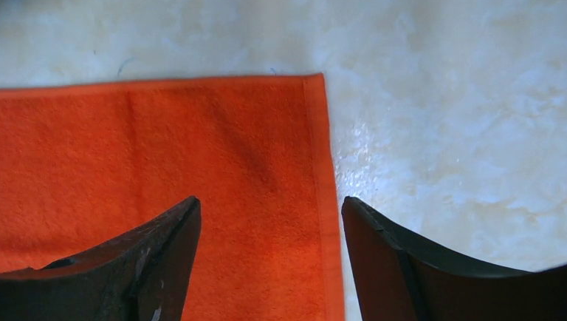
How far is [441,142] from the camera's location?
229 millimetres

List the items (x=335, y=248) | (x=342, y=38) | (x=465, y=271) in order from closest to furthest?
1. (x=465, y=271)
2. (x=342, y=38)
3. (x=335, y=248)

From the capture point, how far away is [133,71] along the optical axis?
0.745ft

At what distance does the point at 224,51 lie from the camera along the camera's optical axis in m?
0.223

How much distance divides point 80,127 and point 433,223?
10.74 inches

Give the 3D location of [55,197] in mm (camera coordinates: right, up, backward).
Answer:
(-175, -28, -241)

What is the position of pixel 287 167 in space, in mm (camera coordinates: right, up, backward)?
(3, -5, -235)

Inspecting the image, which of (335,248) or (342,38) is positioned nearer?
(342,38)

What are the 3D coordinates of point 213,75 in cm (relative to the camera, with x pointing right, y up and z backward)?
(-5.0, 6.0, -22.6)

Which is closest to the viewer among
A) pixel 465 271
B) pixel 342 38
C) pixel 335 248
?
pixel 465 271

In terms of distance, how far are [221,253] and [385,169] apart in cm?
13.9

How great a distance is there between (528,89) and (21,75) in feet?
1.193

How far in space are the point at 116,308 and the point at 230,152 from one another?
0.168 metres

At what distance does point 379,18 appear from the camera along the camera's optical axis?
0.216 meters

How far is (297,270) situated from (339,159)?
92 mm

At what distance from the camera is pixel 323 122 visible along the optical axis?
229 mm

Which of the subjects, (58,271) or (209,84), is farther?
(209,84)

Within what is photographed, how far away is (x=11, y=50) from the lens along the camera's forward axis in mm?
227

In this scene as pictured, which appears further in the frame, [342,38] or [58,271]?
[342,38]

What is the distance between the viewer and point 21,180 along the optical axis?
24.1cm

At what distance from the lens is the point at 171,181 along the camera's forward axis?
23.6 centimetres

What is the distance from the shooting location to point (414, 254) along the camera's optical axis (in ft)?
0.264
